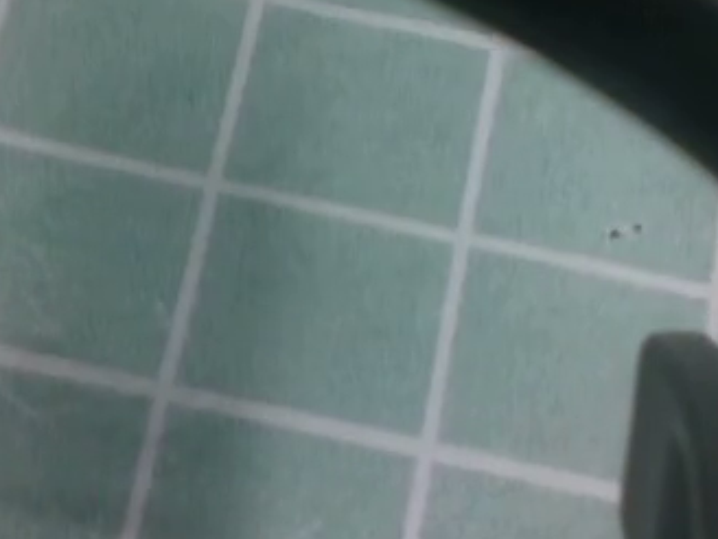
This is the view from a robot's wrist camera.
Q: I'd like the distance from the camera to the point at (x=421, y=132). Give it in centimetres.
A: Its depth is about 29.7 centimetres.
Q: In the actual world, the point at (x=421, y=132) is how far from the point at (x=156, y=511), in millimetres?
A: Best guess: 101 millimetres.
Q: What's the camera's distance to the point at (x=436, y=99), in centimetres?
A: Roughly 30.0 centimetres from the viewpoint.
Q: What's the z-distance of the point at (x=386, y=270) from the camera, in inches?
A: 11.3 inches, roughly.
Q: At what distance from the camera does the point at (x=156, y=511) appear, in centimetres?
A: Its depth is about 27.0 centimetres.
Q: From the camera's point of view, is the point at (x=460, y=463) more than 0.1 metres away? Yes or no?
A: Yes
